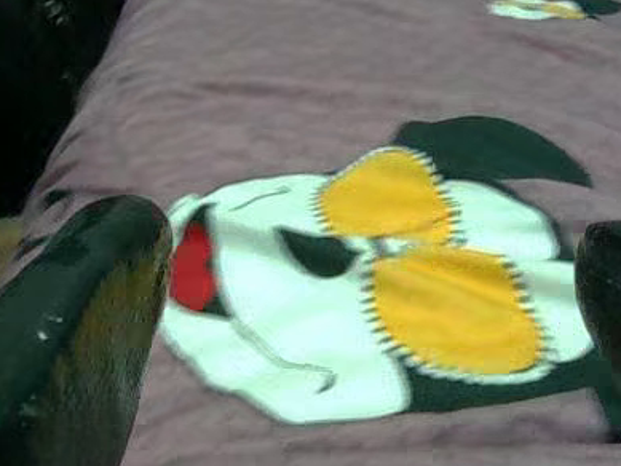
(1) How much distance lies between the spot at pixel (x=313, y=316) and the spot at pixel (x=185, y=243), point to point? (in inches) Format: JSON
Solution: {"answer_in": 3.0}
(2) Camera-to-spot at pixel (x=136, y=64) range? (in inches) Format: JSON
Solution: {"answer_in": 19.0}
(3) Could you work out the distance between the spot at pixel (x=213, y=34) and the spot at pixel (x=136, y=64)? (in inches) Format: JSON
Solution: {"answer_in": 2.9}
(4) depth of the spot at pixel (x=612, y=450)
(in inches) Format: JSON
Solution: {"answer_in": 7.3}
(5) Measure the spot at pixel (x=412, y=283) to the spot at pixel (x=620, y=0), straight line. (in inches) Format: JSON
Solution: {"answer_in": 18.8}
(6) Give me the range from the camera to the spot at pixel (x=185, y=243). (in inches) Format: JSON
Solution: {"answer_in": 11.8}
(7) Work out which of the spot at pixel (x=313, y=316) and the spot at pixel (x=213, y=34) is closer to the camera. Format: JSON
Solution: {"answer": "spot at pixel (x=313, y=316)"}
